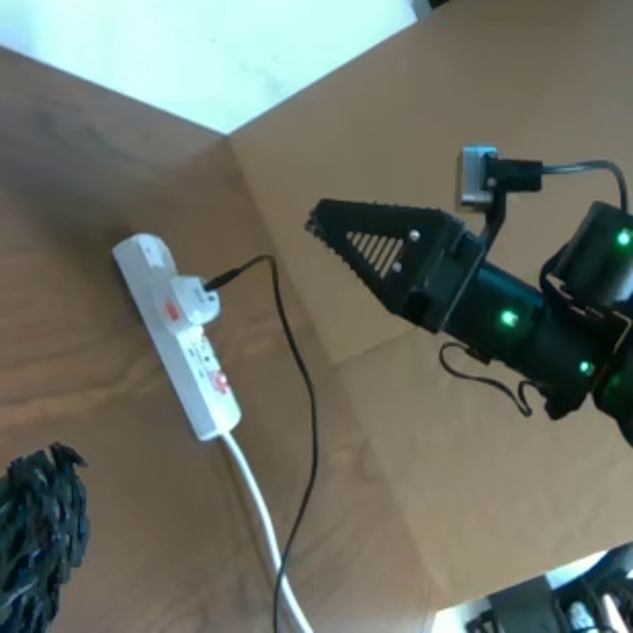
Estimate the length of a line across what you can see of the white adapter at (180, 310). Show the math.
True size: about 20.3 cm
Edge pixels: (146, 234), (233, 424)
Apparent size = sqrt((233 - 146)^2 + (424 - 234)^2) = 209 px
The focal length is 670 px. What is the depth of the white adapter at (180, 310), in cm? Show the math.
Distance = focal length * true size / apparent size = 670 * 20.3 / 209 = 65.1 cm
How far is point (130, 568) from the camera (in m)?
0.47
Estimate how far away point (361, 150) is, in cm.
102.4
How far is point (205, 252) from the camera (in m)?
0.83
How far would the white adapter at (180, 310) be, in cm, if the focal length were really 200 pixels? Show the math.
Distance = focal length * true size / apparent size = 200 * 20.3 / 209 = 19.4 cm
